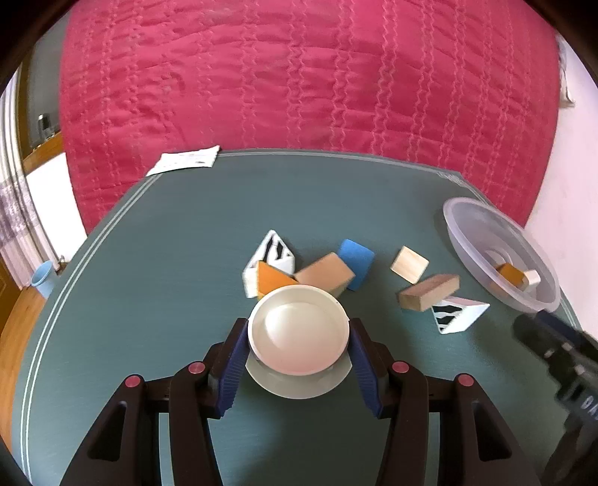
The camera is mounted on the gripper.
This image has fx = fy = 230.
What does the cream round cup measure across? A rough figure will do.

My estimate is 0.05 m.

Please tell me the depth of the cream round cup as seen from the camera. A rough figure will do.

Approximately 0.11 m.

